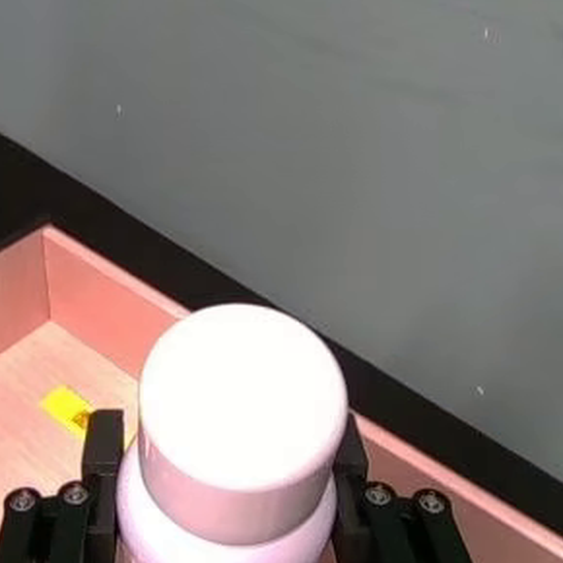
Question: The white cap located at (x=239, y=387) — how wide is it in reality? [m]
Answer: Best guess: 0.032 m.

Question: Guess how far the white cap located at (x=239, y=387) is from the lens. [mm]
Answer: About 124 mm.

